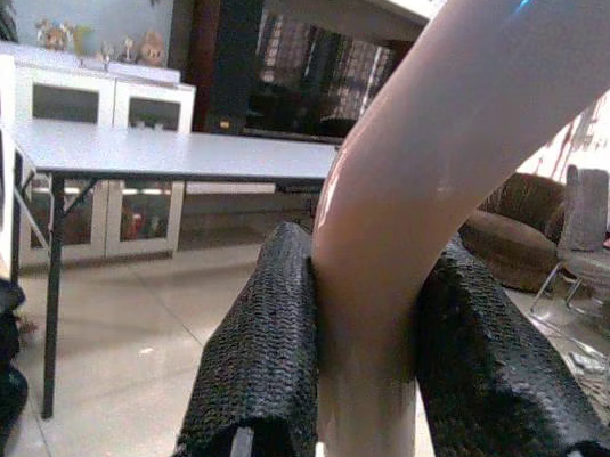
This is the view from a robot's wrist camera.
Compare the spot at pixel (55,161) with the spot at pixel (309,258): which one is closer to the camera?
spot at pixel (309,258)
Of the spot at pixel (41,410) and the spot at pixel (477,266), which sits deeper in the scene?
spot at pixel (41,410)
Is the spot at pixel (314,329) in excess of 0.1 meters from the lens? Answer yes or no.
No
